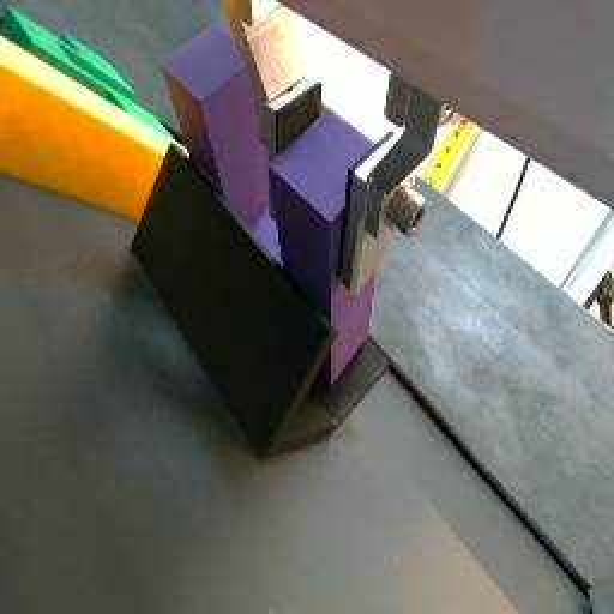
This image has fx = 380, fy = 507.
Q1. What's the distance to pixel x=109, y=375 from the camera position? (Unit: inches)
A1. 5.1 inches

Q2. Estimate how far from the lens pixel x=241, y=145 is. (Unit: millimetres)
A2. 173 millimetres

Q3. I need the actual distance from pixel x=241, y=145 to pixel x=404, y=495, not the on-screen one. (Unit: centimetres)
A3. 15.9 centimetres

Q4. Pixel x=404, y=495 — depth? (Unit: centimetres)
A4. 20.3 centimetres

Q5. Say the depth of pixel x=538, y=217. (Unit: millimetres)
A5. 497 millimetres

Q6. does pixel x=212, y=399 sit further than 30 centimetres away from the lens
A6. no

